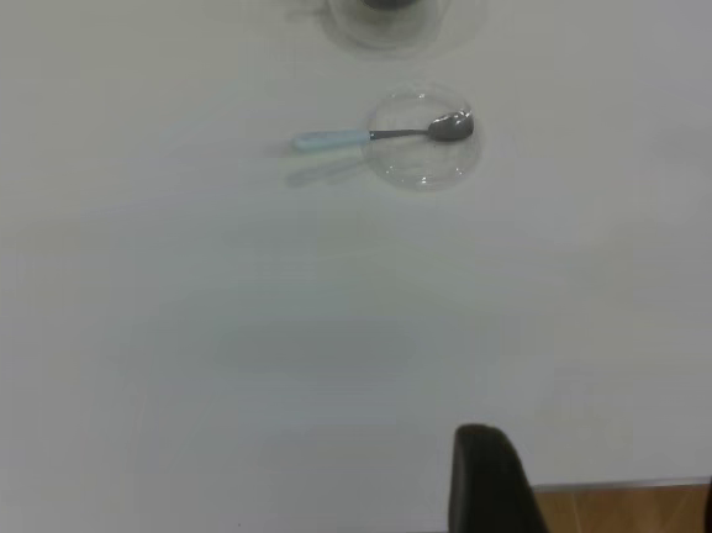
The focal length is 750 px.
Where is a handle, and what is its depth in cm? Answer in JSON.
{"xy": [315, 141], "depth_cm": 55.9}
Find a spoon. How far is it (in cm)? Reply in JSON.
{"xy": [455, 126], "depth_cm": 56.1}
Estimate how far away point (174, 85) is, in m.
0.58
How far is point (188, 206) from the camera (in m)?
0.54
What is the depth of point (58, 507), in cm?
45.1
